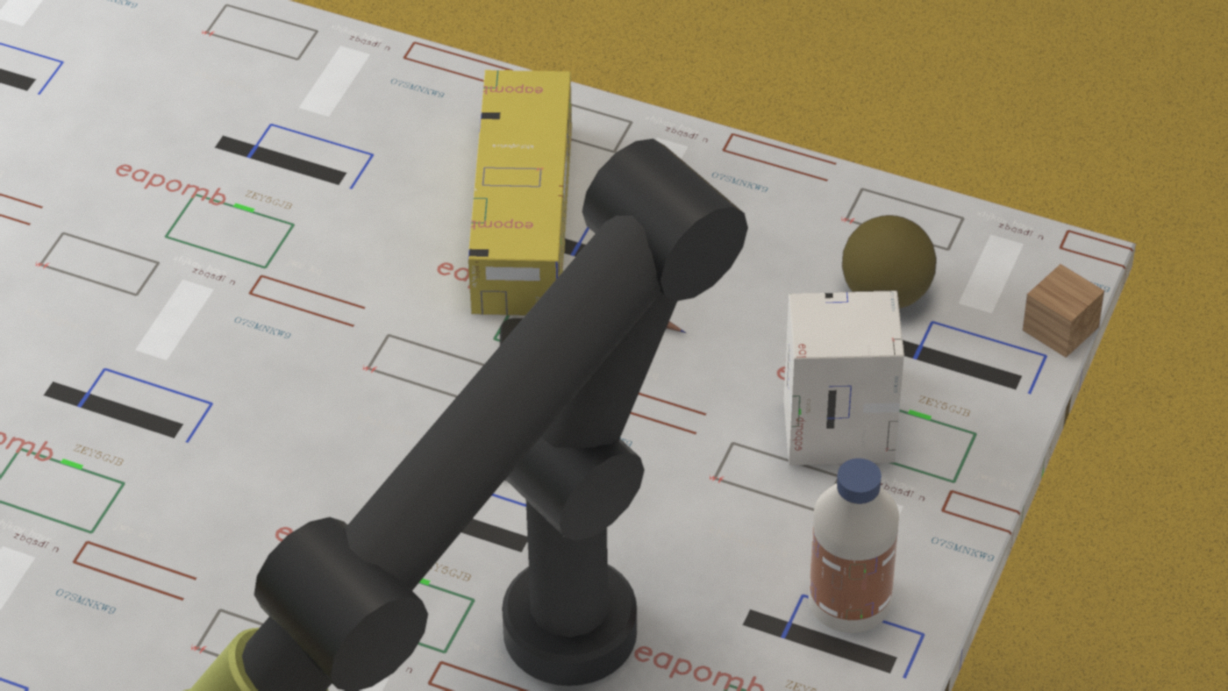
1. Could you tell me how far apart the box near (519, 189) and the cube near (1063, 310) really are (feet)? Answer in JSON.
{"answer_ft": 1.4}
2. Roughly how far is the spot at (859, 513) from the spot at (555, 597) in the actual scene (feet)? Answer in JSON.
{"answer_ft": 0.7}
3. The cube near (1063, 310) — depth (feet)? Answer in JSON.
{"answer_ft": 8.3}
4. I'd like the distance from the camera to the spot at (730, 209). Use feet. Answer in JSON.
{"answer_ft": 6.9}
5. Where along the depth axis is the box near (519, 189), counting from the camera (feet)? Answer in JSON.
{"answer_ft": 8.5}
6. Estimate the camera's range to the ball near (889, 259). Use feet. Answer in JSON.
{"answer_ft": 8.3}
